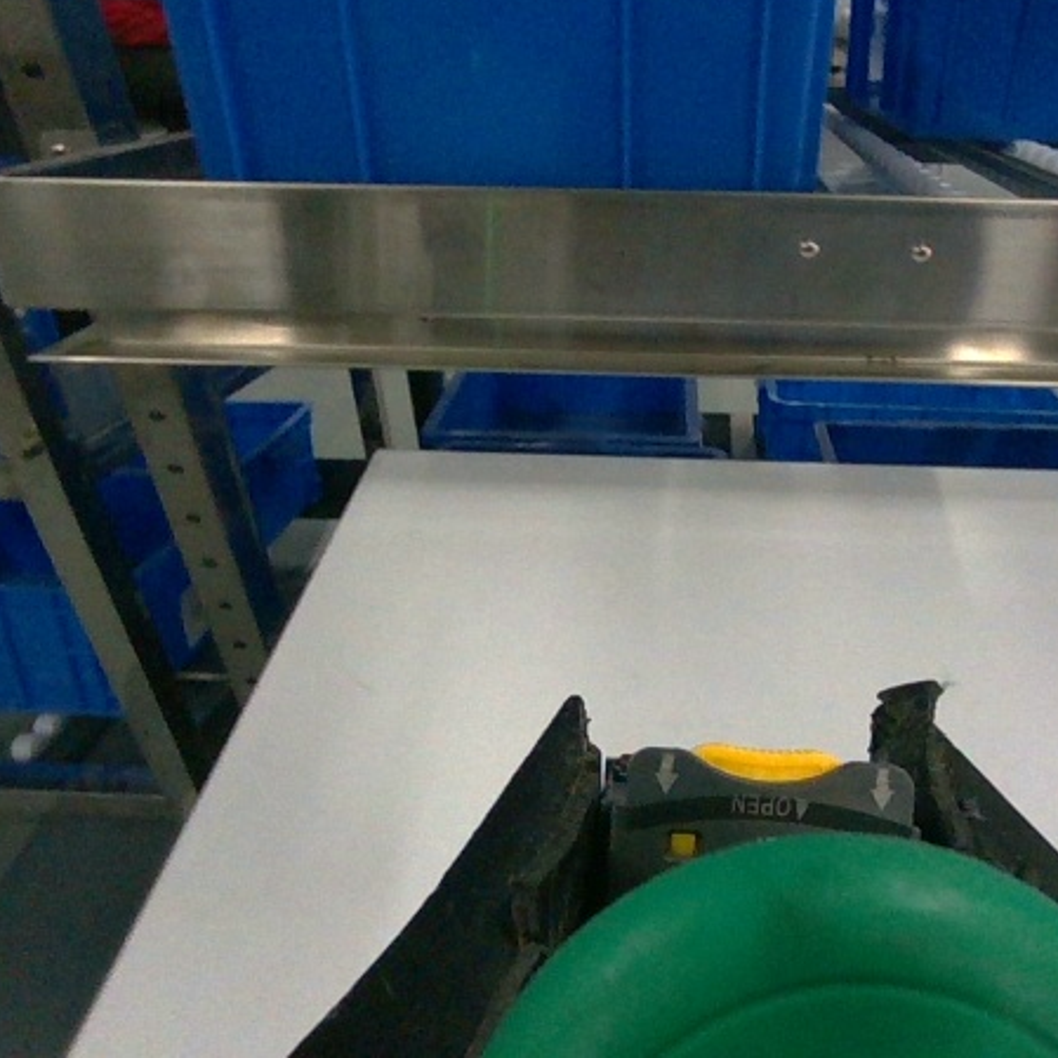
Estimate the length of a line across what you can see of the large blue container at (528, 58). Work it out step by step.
Physical size ≈ 31.7 cm
Endpoints: (180, 58), (828, 58)
Size in pixels = 828 − 180 = 648 px
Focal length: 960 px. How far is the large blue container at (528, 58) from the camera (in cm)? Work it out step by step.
Distance = focal length × physical size / size in pixels = 960 × 31.7 / 648 = 47.0 cm
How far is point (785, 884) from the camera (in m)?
0.065
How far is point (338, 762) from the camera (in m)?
0.420
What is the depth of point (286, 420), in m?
1.294
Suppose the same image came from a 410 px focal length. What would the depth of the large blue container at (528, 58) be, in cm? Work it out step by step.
Distance = focal length × physical size / size in pixels = 410 × 31.7 / 648 = 20.1 cm
